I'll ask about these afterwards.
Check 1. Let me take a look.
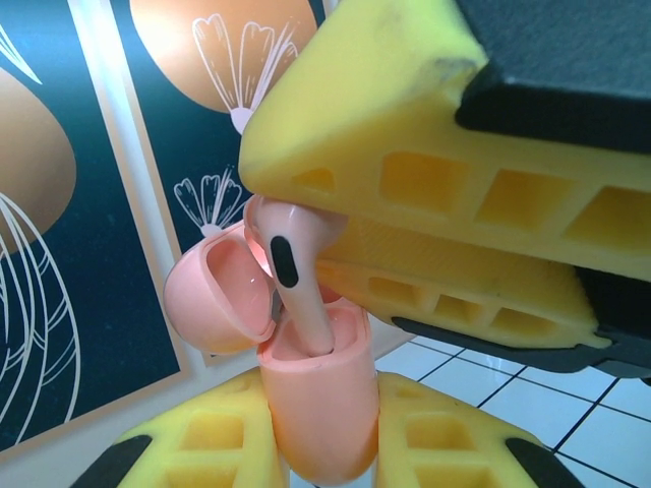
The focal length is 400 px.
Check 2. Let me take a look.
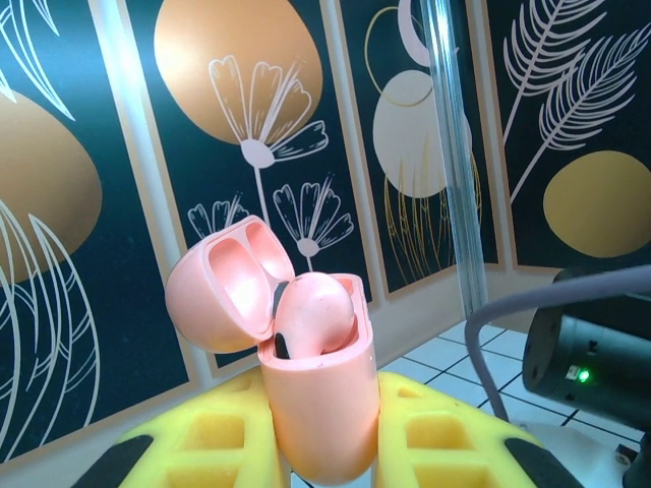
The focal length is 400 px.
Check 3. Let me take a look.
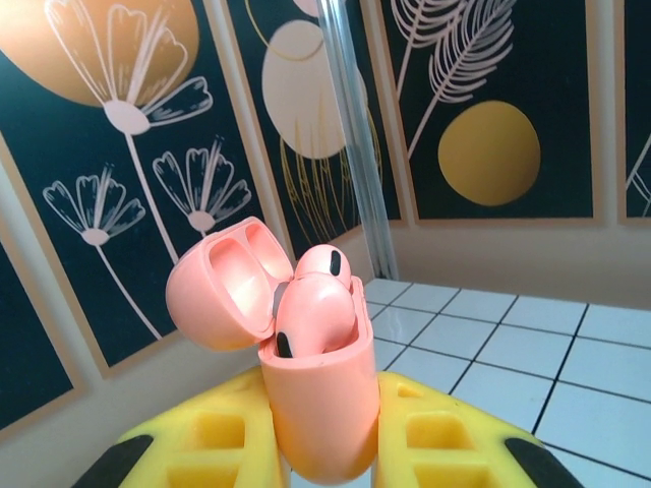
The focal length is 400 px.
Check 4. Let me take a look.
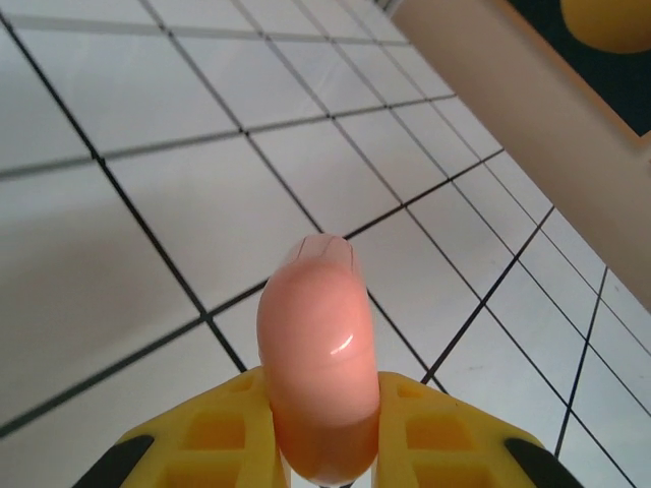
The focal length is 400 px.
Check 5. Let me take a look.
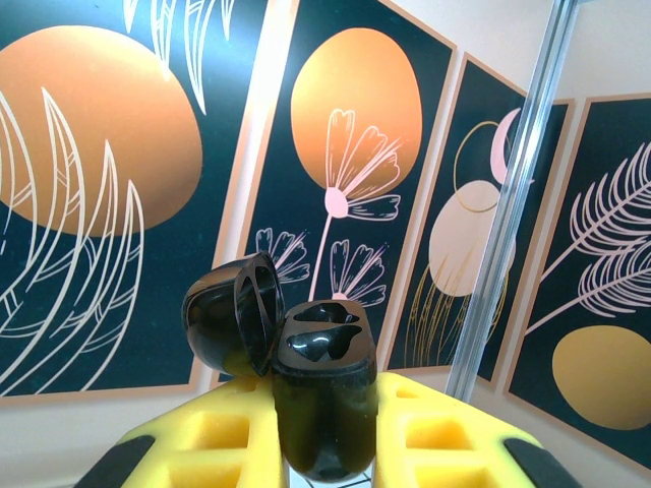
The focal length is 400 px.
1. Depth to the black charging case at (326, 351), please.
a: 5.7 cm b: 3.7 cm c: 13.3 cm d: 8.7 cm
d
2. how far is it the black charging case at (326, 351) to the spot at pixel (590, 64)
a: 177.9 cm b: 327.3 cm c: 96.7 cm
c
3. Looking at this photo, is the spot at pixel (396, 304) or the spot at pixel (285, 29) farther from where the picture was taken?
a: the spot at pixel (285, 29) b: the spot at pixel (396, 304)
b
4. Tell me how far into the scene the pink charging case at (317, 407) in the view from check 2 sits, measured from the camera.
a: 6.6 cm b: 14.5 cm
a
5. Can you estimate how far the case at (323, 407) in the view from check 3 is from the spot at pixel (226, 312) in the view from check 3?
2.2 cm
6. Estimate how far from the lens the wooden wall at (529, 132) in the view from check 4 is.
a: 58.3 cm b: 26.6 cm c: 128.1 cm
a
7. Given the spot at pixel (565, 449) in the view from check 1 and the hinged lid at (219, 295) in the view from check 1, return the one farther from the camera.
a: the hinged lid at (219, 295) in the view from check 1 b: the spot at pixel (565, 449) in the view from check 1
b
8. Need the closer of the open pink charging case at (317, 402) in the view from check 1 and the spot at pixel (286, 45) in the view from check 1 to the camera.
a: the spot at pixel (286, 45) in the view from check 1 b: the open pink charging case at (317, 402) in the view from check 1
b
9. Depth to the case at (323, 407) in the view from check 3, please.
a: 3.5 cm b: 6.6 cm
b
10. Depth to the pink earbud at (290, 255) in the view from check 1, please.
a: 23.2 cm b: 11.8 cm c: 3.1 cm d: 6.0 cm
d
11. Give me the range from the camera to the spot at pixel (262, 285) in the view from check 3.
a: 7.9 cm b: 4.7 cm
a
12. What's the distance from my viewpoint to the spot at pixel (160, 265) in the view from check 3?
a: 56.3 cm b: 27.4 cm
a
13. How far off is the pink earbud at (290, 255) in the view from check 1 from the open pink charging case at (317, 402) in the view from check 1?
2.5 cm
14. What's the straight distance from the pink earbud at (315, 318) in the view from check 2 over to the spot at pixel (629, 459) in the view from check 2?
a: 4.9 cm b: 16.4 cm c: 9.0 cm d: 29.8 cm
d
